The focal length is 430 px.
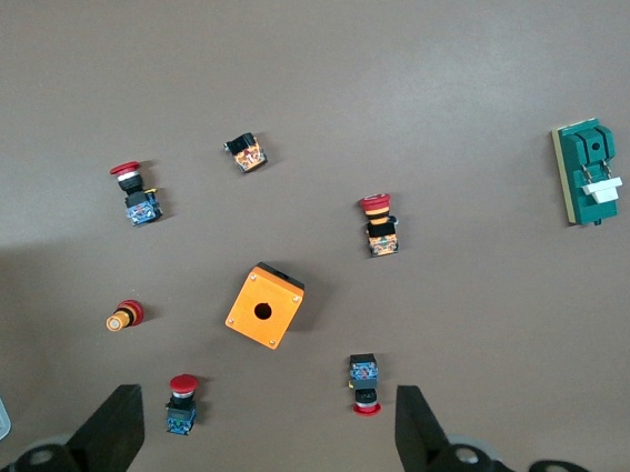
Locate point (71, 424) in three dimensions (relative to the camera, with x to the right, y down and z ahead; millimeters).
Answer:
(-369, 287, 629)

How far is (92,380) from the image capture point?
61.7 cm

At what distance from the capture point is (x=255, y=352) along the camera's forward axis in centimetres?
59.9

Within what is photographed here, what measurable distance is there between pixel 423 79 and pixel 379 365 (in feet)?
1.246

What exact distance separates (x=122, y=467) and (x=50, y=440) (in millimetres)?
655

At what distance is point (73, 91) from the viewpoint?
0.557 m

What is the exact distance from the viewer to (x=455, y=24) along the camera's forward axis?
52.7 centimetres

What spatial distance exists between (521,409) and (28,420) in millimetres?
728

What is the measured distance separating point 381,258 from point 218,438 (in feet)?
1.177

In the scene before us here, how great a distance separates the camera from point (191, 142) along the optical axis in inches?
22.06

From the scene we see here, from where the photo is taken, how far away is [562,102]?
0.534m

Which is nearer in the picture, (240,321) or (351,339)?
(240,321)

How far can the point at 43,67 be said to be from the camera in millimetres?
555

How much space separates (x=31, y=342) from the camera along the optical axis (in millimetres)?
612

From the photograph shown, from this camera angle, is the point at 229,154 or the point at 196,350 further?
the point at 196,350

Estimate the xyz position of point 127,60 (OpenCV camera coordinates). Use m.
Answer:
(-0.240, -0.224, 0.549)

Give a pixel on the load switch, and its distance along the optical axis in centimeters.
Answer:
(589, 172), 51.0 centimeters

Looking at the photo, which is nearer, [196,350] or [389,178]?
[389,178]
